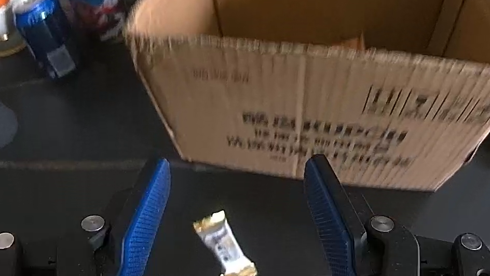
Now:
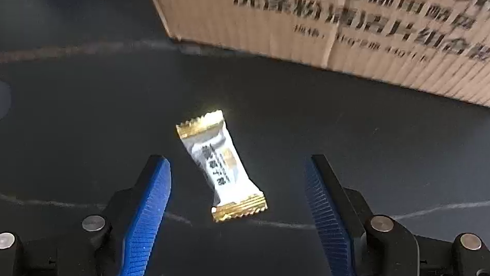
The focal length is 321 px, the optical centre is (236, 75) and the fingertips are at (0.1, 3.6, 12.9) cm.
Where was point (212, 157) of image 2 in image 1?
[219, 243]
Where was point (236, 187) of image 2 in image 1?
[236, 262]
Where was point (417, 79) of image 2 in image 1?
[361, 180]
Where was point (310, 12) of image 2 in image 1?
[278, 149]
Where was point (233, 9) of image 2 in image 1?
[228, 147]
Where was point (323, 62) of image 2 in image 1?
[292, 175]
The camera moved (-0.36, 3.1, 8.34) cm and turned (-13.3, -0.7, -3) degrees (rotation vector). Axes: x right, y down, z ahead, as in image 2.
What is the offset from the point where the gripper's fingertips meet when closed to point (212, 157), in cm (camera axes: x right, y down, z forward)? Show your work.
Same point in image 1: (219, 243)
Lens distortion: too large to triangulate
Estimated depth ≈ 15.5 cm
Right of the camera = (x - centre x) * depth / focal length = (212 - 236) * 15.5 / 321 = -1.2 cm
Down from the camera = (y - centre y) * depth / focal length = (157 - 75) * 15.5 / 321 = 4.0 cm
Offset = (right, down, depth) - fingertips = (-1.2, 4.0, 15.5) - (0.1, 3.6, 12.9) = (-1.3, 0.4, 2.6) cm
Between the fingers? no
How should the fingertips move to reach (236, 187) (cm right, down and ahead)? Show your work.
Same point in image 1: (236, 262)
Lens distortion: too large to triangulate
Estimated depth ≈ 14.7 cm
Right of the camera ≈ 0.0 cm
Down from the camera ≈ 5.4 cm
Offset = (right, down, depth) - fingertips = (0.0, 5.4, 14.7) - (0.1, 3.6, 12.9) = (-0.1, 1.8, 1.8) cm
Between the fingers? no
